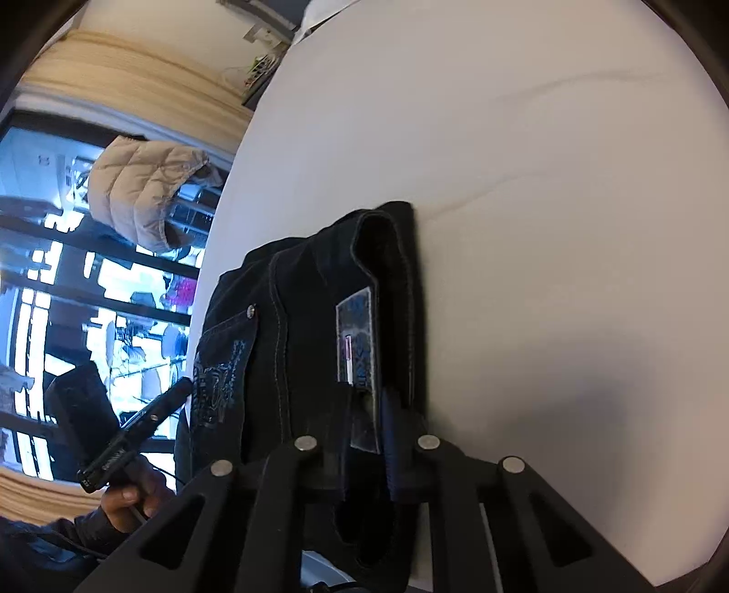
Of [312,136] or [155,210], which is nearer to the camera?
[312,136]

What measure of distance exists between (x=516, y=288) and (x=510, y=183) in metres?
0.061

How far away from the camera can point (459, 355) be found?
0.437ft

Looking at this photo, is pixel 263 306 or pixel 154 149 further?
pixel 154 149

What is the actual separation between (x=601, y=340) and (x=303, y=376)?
176mm

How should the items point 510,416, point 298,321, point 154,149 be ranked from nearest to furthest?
1. point 510,416
2. point 298,321
3. point 154,149

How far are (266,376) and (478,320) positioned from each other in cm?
16.1

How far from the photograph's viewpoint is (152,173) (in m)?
0.813

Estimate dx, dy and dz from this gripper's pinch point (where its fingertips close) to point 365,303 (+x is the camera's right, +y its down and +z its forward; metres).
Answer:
(0.000, -0.044, 0.013)

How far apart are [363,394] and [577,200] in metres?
0.145

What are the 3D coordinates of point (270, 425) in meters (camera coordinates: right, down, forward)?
(-0.072, 0.084, 0.195)

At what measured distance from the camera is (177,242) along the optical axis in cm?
110.5

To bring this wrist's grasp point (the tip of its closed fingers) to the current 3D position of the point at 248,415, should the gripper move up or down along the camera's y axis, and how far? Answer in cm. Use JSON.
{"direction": "down", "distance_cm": 4.7}

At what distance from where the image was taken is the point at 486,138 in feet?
0.449

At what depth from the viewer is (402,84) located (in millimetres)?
202

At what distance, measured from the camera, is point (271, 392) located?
20.0cm

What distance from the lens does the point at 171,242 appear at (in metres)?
1.048

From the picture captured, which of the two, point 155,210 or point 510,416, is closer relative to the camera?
point 510,416

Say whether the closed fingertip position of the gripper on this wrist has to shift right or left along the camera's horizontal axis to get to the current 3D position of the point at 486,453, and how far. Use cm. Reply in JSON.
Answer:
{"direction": "right", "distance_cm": 5.8}

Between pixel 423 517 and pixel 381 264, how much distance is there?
0.146 metres

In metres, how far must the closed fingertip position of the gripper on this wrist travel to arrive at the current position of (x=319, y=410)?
0.055

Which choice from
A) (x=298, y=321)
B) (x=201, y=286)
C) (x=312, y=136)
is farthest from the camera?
(x=201, y=286)

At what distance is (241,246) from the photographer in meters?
0.351

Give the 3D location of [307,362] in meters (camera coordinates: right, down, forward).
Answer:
(-0.038, 0.031, 0.184)

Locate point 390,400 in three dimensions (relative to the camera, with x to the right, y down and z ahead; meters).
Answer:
(0.010, 0.033, 0.106)

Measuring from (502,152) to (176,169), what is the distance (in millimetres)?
1289

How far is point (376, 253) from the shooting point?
0.159 m
